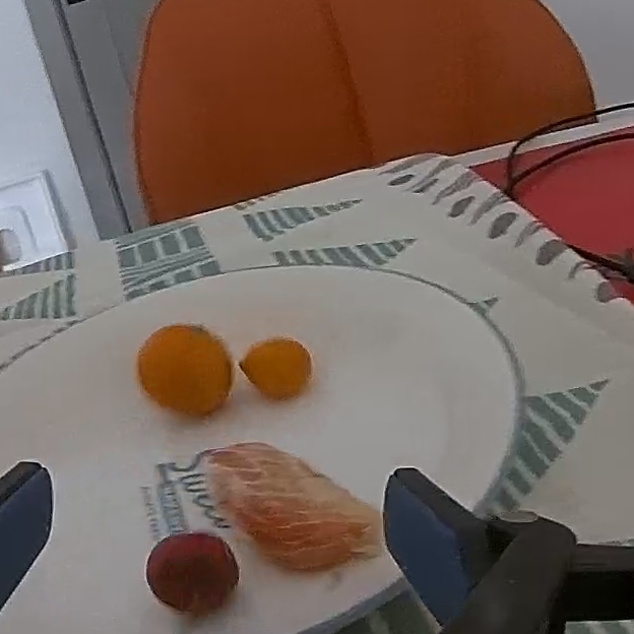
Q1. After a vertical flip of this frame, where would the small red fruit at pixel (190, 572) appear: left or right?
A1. left

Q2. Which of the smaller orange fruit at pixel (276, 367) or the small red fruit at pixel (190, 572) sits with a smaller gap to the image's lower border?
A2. the small red fruit

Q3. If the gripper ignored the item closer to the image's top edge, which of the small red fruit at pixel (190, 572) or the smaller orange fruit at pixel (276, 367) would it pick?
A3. the small red fruit

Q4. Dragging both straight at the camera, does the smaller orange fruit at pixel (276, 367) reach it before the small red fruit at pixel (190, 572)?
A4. no

